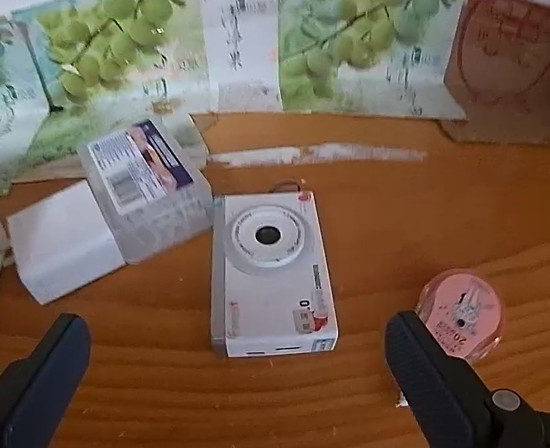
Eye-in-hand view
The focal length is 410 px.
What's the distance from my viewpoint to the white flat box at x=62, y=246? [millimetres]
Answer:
186 millimeters
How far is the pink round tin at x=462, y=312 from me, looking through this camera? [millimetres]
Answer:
178 millimeters
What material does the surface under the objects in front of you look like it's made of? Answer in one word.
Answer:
Wood
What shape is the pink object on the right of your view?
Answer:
The pink object has a round top.
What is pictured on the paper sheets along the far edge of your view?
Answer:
The sheets show bunches of green grapes.
